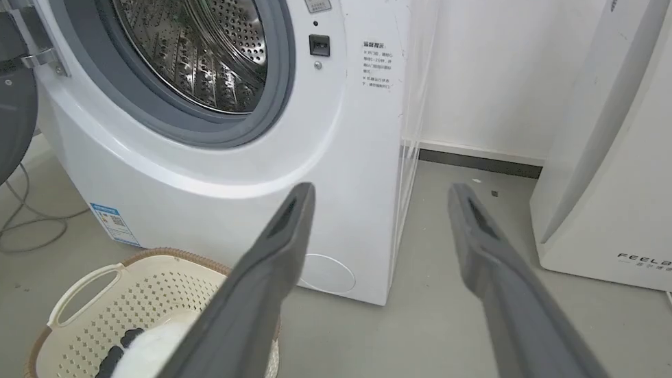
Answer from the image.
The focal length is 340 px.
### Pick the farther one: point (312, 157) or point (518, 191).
point (518, 191)

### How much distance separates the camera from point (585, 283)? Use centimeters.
64.5

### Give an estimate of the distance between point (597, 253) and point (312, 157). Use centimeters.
56.6

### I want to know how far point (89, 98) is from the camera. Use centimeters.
54.4

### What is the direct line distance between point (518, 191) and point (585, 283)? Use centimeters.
29.9

